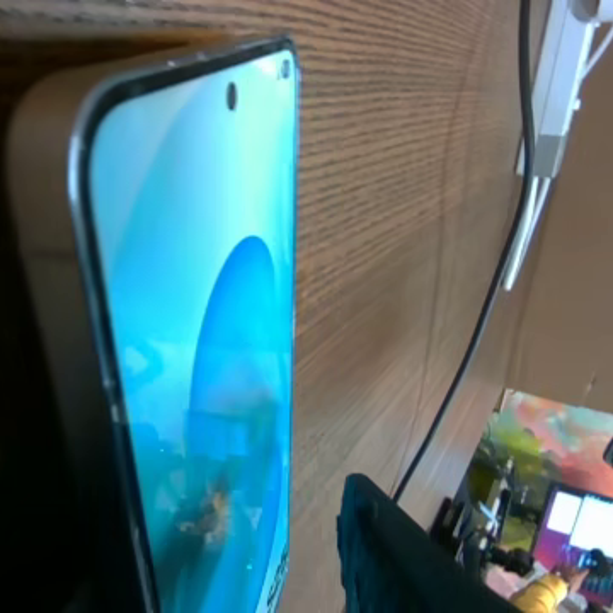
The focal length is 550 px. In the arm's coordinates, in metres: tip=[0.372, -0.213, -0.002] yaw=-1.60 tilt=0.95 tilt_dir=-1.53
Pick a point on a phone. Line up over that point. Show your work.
Phone: pixel (154, 137)
Going straight down, the gripper lands at: (154, 462)
Offset right in the picture ≈ -0.016 m
Offset up in the picture ≈ 0.063 m
Picture right, in the arm's axes = (cos(yaw), sin(yaw)) = (cos(-1.60), sin(-1.60)) = (-0.029, -1.000)
Picture up, in the arm's axes = (-sin(yaw), cos(yaw)) = (1.000, -0.029)
Move = offset right × picture right + offset up × picture up = -0.016 × (-0.029, -1.000) + 0.063 × (1.000, -0.029) = (0.063, 0.014) m
Target = tip + move = (0.372, -0.213) + (0.063, 0.014) = (0.435, -0.199) m
Length of the move = √(0.063² + 0.014²) = 0.065 m
Lined up before moving (within 0.02 m)? 0.065 ≥ 0.02, so no
